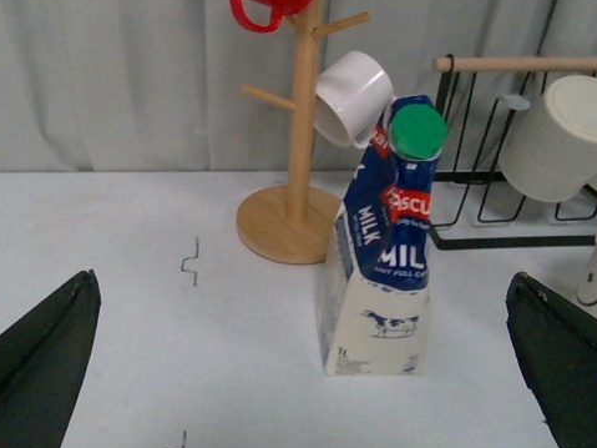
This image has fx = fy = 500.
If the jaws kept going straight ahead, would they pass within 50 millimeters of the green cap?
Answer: no
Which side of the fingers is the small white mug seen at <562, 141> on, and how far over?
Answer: 254 millimeters right
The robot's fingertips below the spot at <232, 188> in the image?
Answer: yes
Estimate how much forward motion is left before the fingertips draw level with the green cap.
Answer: roughly 169 millimeters
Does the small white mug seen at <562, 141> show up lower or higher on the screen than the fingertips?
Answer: higher
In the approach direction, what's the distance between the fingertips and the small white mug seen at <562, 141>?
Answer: roughly 291 millimeters
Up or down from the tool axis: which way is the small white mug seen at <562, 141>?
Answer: down
